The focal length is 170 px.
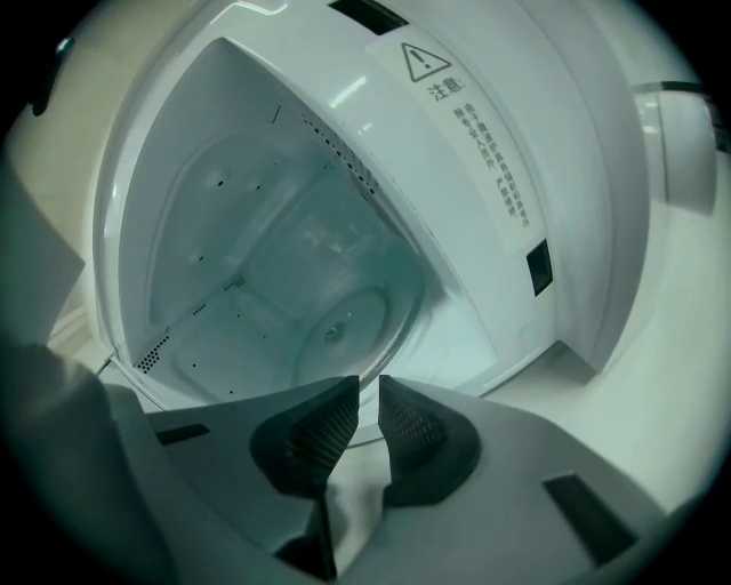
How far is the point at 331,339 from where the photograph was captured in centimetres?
24.5

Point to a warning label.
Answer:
[474,138]

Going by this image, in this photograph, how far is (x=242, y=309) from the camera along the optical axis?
287mm

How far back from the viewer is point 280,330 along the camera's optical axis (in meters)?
0.327

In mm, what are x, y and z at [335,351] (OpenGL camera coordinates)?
(-42, -84, -226)

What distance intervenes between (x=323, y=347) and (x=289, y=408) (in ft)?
0.629

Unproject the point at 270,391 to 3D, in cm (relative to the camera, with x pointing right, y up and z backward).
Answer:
(-14.8, -15.7, -22.5)

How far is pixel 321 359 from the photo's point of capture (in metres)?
0.231

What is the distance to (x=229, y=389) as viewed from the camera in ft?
0.604

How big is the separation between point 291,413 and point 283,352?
0.913 ft

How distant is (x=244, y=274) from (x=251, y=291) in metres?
0.041

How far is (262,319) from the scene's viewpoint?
1.026 ft

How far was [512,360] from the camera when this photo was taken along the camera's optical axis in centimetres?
7.1

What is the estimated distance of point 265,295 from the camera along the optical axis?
31.3cm
